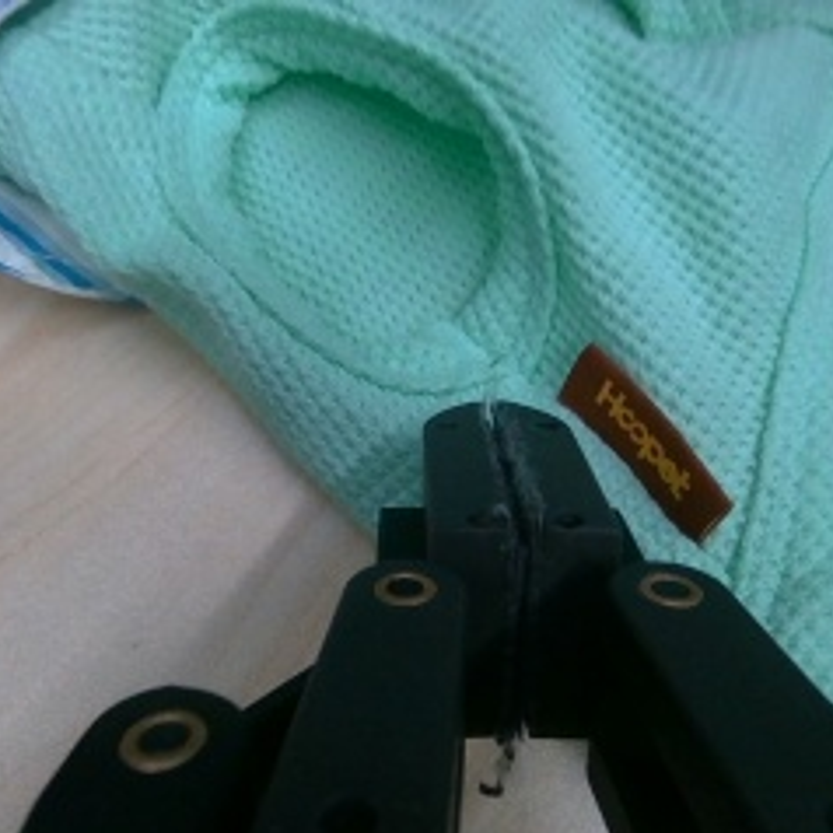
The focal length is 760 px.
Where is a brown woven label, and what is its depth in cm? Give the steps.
Pixel: (600, 393)
Endpoints: (575, 365), (719, 523)
Span in pixels = sqrt((719 - 575)^2 + (523 - 365)^2) = 214 px
Actual span: about 2.6 cm
Depth = focal length * actual span / span in pixels = 760 * 2.6 / 214 = 9.2 cm
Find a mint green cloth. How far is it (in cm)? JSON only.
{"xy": [411, 194], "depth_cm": 12.4}
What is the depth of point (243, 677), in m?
0.111
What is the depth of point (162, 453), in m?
0.122
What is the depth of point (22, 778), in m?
0.105
